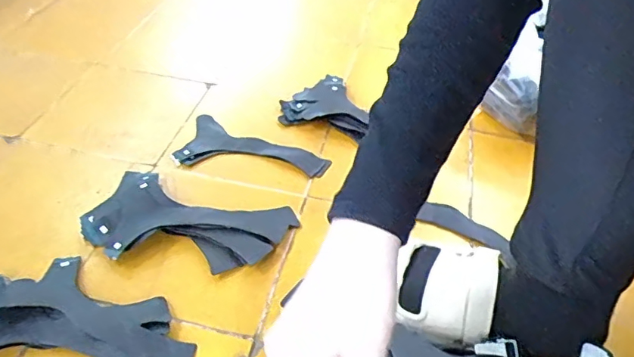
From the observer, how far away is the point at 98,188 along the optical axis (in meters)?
0.610

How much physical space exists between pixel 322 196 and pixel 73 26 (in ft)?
2.403

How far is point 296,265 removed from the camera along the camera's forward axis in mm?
545

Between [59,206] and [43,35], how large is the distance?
55.6 centimetres

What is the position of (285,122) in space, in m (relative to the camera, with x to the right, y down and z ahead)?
(-0.045, -0.081, 0.725)

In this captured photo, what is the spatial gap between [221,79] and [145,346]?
151.4 centimetres

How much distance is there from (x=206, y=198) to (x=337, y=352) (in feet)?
1.190

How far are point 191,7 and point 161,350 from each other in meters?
1.218

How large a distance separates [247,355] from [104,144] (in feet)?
1.212

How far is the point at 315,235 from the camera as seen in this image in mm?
578

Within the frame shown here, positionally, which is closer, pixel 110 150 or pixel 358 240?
pixel 358 240

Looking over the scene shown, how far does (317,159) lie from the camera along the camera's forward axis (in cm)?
67.0

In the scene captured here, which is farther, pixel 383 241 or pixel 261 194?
pixel 261 194

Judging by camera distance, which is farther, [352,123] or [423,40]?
[352,123]

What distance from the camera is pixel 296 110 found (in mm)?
719

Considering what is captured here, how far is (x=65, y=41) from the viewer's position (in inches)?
40.94

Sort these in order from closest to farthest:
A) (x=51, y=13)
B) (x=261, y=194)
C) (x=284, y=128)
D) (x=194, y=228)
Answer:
(x=194, y=228)
(x=261, y=194)
(x=284, y=128)
(x=51, y=13)

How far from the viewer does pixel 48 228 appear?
567 mm

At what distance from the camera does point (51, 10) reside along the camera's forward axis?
3.221ft

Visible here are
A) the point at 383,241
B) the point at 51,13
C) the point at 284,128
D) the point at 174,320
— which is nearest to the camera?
the point at 383,241

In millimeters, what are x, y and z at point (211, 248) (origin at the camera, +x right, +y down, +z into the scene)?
(-114, 75, 546)

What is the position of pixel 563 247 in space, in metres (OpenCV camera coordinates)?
(0.161, 0.045, 0.332)

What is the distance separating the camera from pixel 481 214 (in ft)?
2.308
